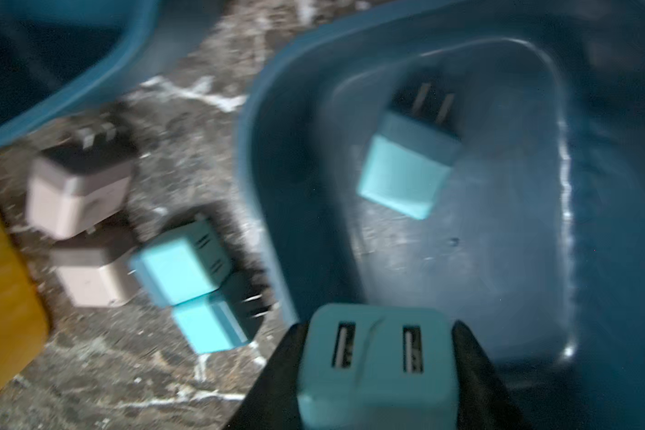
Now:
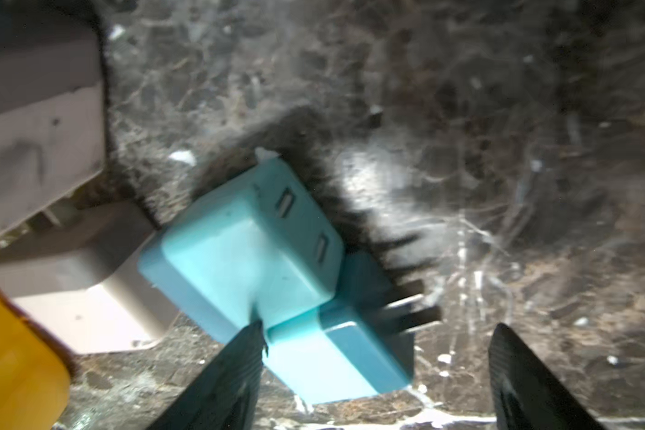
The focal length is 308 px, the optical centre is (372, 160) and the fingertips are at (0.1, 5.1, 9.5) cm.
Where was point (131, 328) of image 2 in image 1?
[111, 294]
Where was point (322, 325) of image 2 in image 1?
[208, 303]
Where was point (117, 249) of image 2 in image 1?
[116, 250]
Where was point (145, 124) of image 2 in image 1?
[147, 192]
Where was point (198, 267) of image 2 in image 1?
[155, 265]
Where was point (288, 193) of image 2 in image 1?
[206, 237]
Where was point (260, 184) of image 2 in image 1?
[194, 230]
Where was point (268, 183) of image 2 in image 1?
[198, 230]
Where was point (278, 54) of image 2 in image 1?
[213, 177]
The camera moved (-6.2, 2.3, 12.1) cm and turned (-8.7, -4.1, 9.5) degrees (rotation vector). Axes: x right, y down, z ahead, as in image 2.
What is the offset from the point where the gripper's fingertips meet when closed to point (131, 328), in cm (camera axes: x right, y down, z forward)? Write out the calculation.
Match in image 1: (111, 294)
Lens distortion: small
With the camera's turn undone = (111, 294) rotated by (8.7, 4.1, -9.5) degrees = (179, 271)
Parallax in y = 271 - 328 = -57 px
Pixels from centre = 271 - 160 = 111 px
Depth = (focal length * move down - pixels from centre * move ahead) / parallax = (308 * 2.3 - 111 * 12.1) / (-57) = (708.4 - 1343.1) / (-57) = -634.7 / (-57) = 11.1 cm
Right of the camera: about -8.7 cm
Down from the camera: about 5.7 cm
From the fingertips = (right, down, depth) - fingertips = (-8.7, 5.7, 11.1) - (0.1, 5.1, 9.5) = (-8.8, 0.6, 1.6) cm
Between the fingers? no
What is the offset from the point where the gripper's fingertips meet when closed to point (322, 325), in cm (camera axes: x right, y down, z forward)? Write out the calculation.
Match in image 1: (208, 303)
Lens distortion: small, but non-square pixels can throw off triangulation
Depth: about 9.1 cm
Right of the camera: about -1.5 cm
Down from the camera: about 4.5 cm
From the fingertips = (right, down, depth) - fingertips = (-1.5, 4.5, 9.1) - (0.1, 5.1, 9.5) = (-1.6, -0.6, -0.4) cm
Between the fingers? yes
